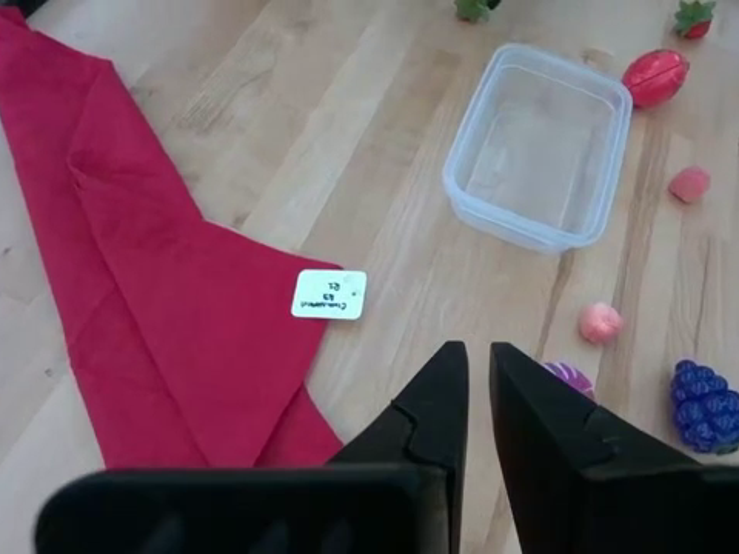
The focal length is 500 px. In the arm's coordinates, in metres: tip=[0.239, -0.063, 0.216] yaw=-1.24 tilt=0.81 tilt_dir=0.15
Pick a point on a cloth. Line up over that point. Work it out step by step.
Cloth: pixel (191, 348)
Going straight down, the gripper lands at: (386, 465)
Gap right in the picture ~ -0.127 m
Gap up in the picture ~ 0.066 m
Picture right, in the arm's axes = (cos(yaw), sin(yaw)) = (cos(-1.24), sin(-1.24)) = (0.325, -0.946)
Picture up, in the arm's axes = (-sin(yaw), cos(yaw)) = (0.946, 0.325)
Move = gap right * picture right + gap up * picture up = -0.127 * (0.325, -0.946) + 0.066 * (0.946, 0.325) = (0.021, 0.142) m
Target = tip + move = (0.239, -0.063) + (0.021, 0.142) = (0.260, 0.079) m
Distance to move = sqrt(0.021**2 + 0.142**2) = 0.144 m
Lined up to begin with (within 0.02 m)? 0.144 >= 0.02, so no
